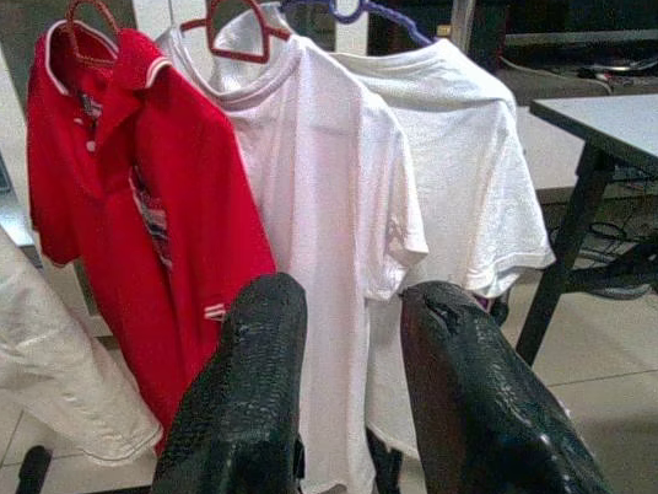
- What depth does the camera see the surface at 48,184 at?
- 0.566 meters
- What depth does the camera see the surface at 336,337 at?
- 0.562 meters
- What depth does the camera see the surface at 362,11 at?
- 0.480 meters
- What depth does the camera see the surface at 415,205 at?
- 0.451 meters
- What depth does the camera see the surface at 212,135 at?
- 0.397 meters
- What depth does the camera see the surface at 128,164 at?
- 0.475 meters
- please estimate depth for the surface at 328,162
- 0.462 meters
